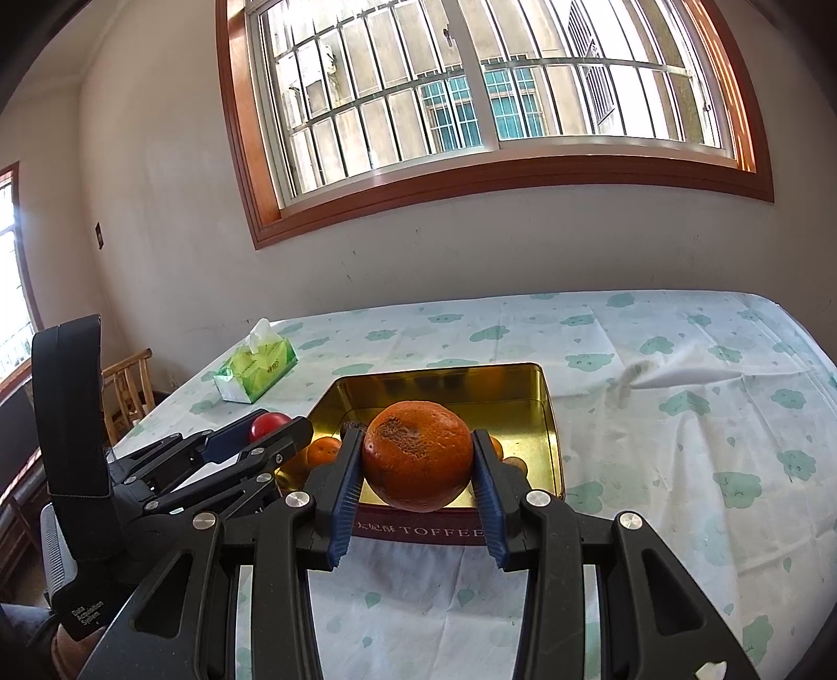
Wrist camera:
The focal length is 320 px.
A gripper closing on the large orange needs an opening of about 3.8 cm.
